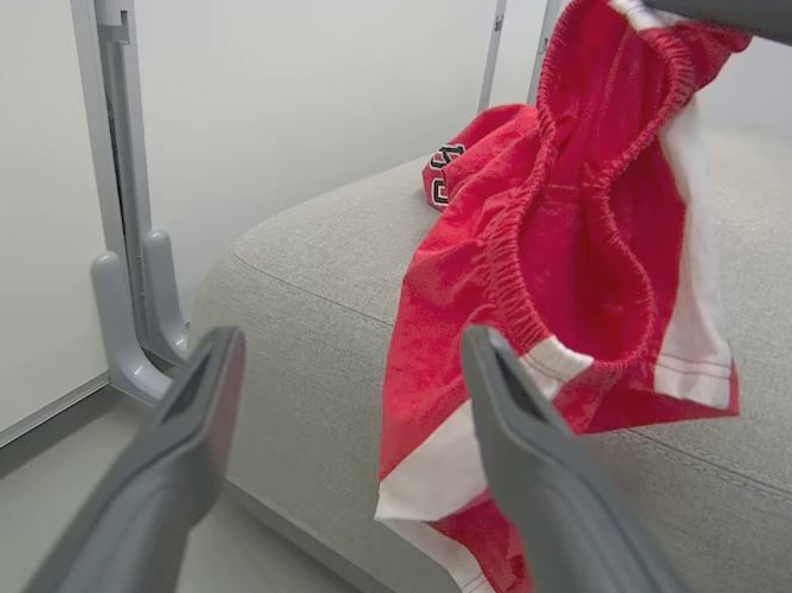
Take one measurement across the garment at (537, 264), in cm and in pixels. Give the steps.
Real size ≈ 12.9 cm
Edges: (416, 251), (716, 285)
Size in pixels = √((716 − 416)² + (285 − 251)²) = 302 px
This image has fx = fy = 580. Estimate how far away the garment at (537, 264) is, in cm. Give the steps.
Depth = focal length × real size / size in pixels = 580 × 12.9 / 302 = 24.8 cm
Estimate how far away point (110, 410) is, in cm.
80.9
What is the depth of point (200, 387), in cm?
8.9
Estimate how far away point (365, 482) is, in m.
0.439
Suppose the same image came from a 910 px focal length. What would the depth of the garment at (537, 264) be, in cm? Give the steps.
Depth = focal length × real size / size in pixels = 910 × 12.9 / 302 = 38.9 cm
